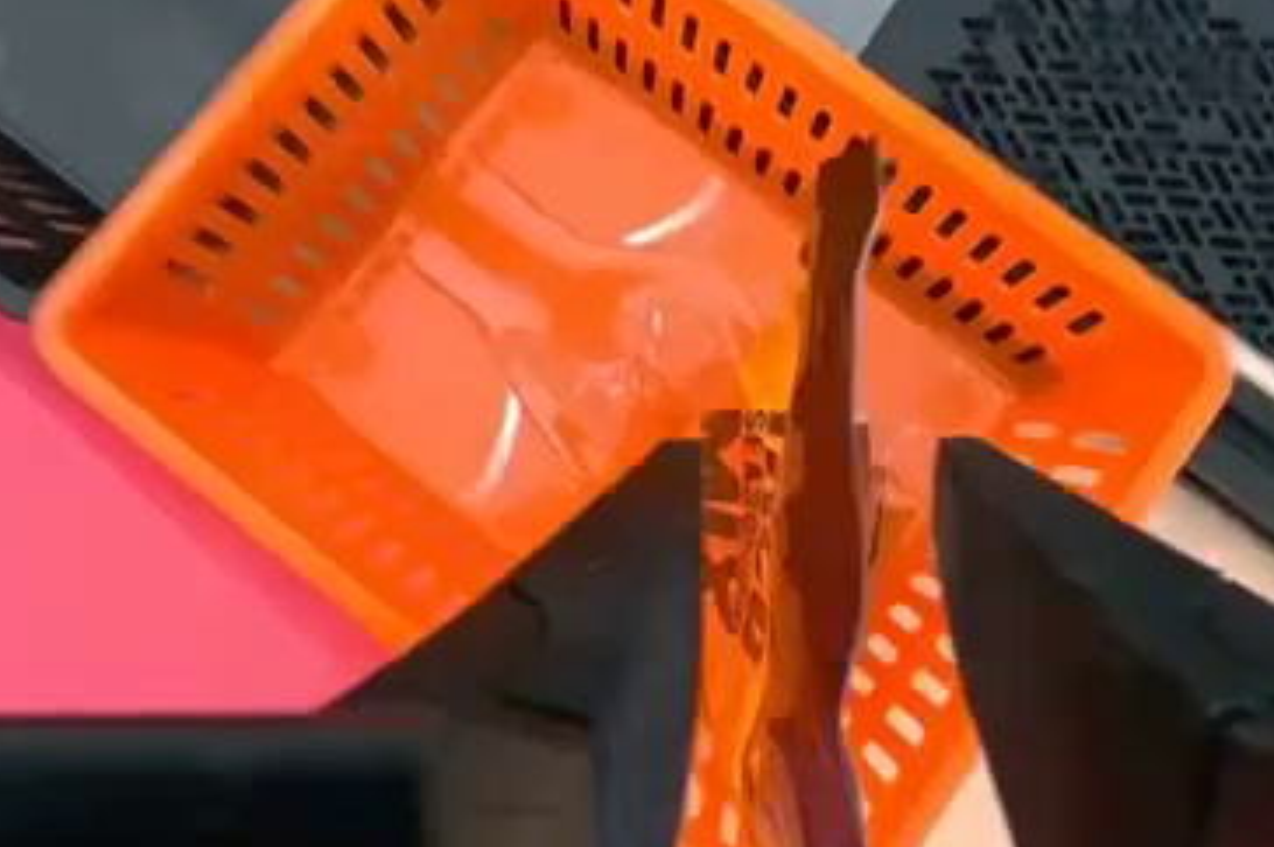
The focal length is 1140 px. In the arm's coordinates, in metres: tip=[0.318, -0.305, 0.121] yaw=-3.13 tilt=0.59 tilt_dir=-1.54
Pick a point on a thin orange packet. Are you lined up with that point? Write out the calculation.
Thin orange packet: pixel (813, 442)
Spot straight below the gripper: (813, 481)
Error right in the image ≈ 0.000 m
Error up in the image ≈ 0.003 m
Image right, in the arm's axes = (cos(yaw), sin(yaw)) = (cos(-3.13), sin(-3.13)) = (-1.000, -0.012)
Image up, in the arm's axes = (-sin(yaw), cos(yaw)) = (0.012, -1.000)
Move = error right * image right + error up * image up = 0.000 * (-1.000, -0.012) + 0.003 * (0.012, -1.000) = (0.000, -0.003) m
Goal = tip + move = (0.318, -0.305) + (0.000, -0.003) = (0.318, -0.308) m
Distance to move = sqrt(0.000^2 + (-0.003)^2) = 0.003 m
Lined up (within 0.02 m)? 0.003 < 0.02, so yes
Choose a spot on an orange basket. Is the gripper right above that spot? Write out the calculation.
Orange basket: pixel (628, 369)
Spot straight below the gripper: (813, 481)
Error right in the image ≈ -0.027 m
Error up in the image ≈ 0.028 m
Image right, in the arm's axes = (cos(yaw), sin(yaw)) = (cos(-3.13), sin(-3.13)) = (-1.000, -0.012)
Image up, in the arm's axes = (-sin(yaw), cos(yaw)) = (0.012, -1.000)
Move = error right * image right + error up * image up = -0.027 * (-1.000, -0.012) + 0.028 * (0.012, -1.000) = (0.027, -0.028) m
Goal = tip + move = (0.318, -0.305) + (0.027, -0.028) = (0.345, -0.333) m
Distance to move = sqrt(0.027^2 + (-0.028)^2) = 0.039 m
Lined up (within 0.02 m)? 0.039 >= 0.02, so no
